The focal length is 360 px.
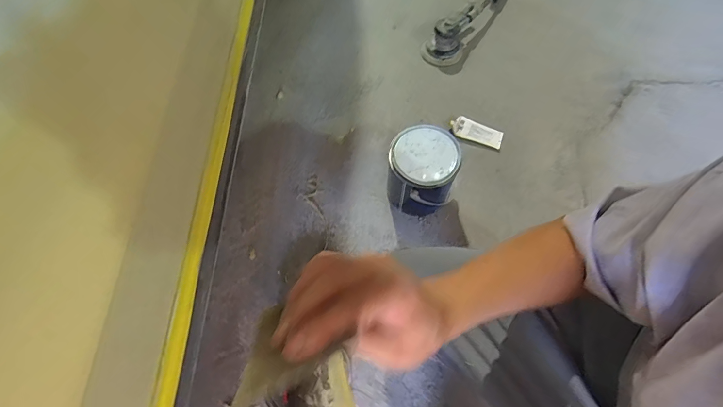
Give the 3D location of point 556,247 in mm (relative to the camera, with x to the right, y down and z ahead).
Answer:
(202, 46, 372)

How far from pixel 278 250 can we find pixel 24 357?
0.664 metres

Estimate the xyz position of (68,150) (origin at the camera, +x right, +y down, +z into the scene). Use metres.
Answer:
(-0.155, -0.028, 0.190)

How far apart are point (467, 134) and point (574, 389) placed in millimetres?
652

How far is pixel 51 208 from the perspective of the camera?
0.588 feet

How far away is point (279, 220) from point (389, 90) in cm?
47.8

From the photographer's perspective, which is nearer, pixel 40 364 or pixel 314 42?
pixel 40 364

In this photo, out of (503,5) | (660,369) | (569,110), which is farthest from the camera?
(503,5)

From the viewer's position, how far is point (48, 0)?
0.620 ft

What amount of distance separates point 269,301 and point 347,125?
48.1 centimetres

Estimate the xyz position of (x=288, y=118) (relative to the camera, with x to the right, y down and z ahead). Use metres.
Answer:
(-0.195, -0.228, 0.965)

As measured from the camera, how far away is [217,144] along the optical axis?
36.1 centimetres

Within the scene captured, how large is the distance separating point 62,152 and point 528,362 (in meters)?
0.487

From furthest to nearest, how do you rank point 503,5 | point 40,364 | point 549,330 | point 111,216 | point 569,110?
point 503,5 > point 569,110 > point 549,330 > point 111,216 > point 40,364

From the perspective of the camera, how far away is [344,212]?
33.50 inches

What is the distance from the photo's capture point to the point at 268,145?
0.944 meters

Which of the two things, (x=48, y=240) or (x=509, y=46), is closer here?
(x=48, y=240)

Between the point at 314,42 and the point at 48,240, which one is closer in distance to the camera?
the point at 48,240

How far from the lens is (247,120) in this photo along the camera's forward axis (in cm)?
97.0

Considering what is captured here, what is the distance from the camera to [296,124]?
960mm

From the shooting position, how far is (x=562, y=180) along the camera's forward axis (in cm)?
87.2

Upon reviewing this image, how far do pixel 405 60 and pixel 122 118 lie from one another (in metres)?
0.909

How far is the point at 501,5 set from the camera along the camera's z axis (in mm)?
1133
